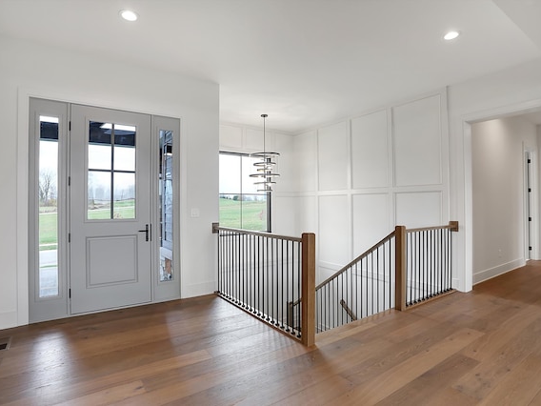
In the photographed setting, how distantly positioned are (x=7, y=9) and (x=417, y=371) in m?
4.47

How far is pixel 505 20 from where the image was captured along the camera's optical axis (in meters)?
2.88

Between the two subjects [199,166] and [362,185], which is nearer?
[199,166]

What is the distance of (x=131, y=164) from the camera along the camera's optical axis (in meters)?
3.71

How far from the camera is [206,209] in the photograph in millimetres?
4207

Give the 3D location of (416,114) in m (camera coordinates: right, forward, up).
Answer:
(2.27, 4.87, 1.37)

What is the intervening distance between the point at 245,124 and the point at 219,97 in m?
1.74

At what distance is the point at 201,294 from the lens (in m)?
4.13

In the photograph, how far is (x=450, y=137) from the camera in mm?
4446

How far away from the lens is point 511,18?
233 cm

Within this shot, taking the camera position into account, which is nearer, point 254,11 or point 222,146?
point 254,11

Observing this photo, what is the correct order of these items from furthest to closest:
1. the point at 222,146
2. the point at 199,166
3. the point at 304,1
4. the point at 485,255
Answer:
the point at 222,146
the point at 485,255
the point at 199,166
the point at 304,1

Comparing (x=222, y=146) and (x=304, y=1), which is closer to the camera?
(x=304, y=1)

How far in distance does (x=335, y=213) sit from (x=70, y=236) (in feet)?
15.0

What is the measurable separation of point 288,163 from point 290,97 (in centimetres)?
235

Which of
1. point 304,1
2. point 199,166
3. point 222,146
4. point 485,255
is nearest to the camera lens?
point 304,1

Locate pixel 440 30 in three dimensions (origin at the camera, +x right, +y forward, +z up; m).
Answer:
(1.64, 3.04, 1.67)

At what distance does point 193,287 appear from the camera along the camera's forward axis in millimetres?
4090

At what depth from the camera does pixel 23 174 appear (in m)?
3.09

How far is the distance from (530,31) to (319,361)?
308cm

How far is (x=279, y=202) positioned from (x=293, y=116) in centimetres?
195

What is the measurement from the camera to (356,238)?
583cm

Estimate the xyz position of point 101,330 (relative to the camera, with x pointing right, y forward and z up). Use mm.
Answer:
(-1681, 3018, -1261)
